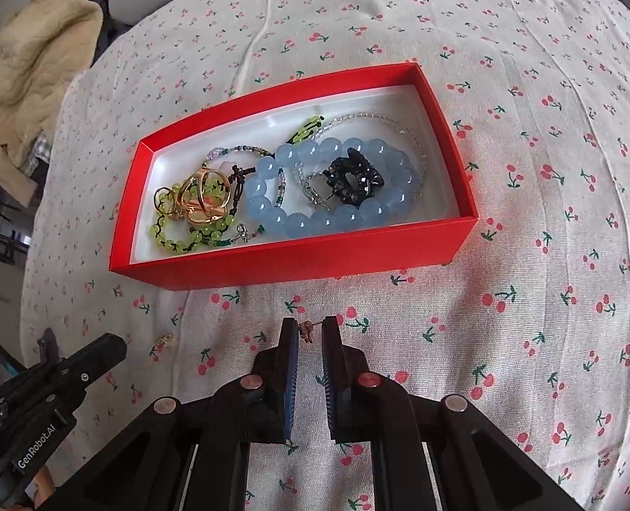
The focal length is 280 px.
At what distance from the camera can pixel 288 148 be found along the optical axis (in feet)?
0.43

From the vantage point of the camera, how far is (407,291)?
0.14 metres

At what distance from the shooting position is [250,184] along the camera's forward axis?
0.444 feet

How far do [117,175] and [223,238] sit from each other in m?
0.20

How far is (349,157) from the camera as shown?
11.7 centimetres

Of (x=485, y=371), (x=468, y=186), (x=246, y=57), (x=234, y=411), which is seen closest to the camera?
(x=234, y=411)

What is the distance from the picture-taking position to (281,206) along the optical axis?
0.442 ft

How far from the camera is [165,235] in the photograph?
0.15m

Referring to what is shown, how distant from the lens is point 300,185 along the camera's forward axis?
0.14 meters

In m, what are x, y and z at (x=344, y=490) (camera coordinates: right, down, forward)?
(0.015, 0.119, 0.106)

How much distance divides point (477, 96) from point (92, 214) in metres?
0.37

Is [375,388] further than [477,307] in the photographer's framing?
No

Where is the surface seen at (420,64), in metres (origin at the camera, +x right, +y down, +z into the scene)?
(0.084, -0.150, 0.174)

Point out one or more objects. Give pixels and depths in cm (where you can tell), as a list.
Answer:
- open red cardboard box [301,261]: 12.5 cm
- blue bead bracelet [320,220]
- small brownish stud earring [307,331]: 15.0 cm
- busy cherry-print bedsheet [550,220]: 11.9 cm

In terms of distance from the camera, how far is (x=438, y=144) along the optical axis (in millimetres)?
114

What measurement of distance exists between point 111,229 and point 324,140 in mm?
211

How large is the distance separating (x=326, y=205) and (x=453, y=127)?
0.11 metres

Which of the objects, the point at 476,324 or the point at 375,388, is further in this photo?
the point at 476,324
